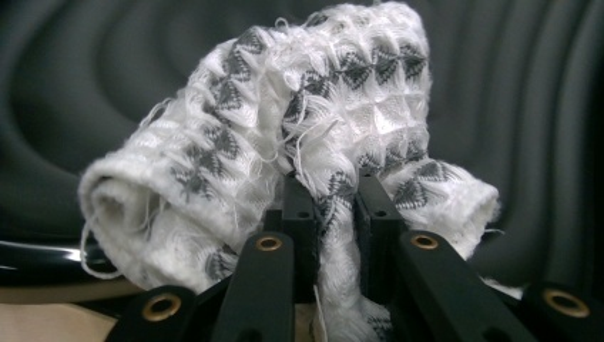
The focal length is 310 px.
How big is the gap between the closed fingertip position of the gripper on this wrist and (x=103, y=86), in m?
0.23

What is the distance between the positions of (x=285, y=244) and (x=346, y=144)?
4.0cm

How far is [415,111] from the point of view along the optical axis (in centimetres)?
11.7

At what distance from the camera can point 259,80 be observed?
0.343ft

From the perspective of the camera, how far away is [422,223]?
9.5cm

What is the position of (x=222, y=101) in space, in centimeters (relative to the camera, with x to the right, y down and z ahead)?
(-2.6, -2.3, 10.4)

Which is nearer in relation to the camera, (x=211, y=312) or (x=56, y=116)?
(x=211, y=312)

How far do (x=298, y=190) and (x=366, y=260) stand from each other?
0.089 feet

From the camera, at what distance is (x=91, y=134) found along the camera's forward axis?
8.96 inches

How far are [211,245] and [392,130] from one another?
7.2 cm

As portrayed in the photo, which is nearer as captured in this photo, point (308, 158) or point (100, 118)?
point (308, 158)

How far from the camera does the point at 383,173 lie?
0.362 feet

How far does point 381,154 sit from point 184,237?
69mm

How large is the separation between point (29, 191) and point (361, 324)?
0.22 m

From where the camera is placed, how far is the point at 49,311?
0.17 metres

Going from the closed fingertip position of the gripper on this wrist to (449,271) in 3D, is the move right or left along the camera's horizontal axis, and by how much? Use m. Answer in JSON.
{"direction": "right", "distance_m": 0.020}

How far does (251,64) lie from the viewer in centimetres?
10.7

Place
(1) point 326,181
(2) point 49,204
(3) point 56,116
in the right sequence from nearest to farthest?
(1) point 326,181
(2) point 49,204
(3) point 56,116

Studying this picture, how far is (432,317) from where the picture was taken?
0.05m

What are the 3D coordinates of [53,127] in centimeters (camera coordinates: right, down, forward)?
(-17.8, -3.1, 22.1)

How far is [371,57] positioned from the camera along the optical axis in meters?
0.10

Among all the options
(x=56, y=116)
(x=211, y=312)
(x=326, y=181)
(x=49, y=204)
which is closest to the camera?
(x=211, y=312)

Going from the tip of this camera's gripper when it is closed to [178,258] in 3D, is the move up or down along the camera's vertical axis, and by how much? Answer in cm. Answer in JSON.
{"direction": "down", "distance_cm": 2.0}

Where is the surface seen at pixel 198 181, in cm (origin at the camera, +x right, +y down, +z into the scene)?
(-3.1, 0.3, 9.4)

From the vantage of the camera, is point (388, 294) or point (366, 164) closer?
point (388, 294)

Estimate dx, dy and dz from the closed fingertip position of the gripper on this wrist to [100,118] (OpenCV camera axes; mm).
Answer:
(-163, -46, 124)

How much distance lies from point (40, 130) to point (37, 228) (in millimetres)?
76
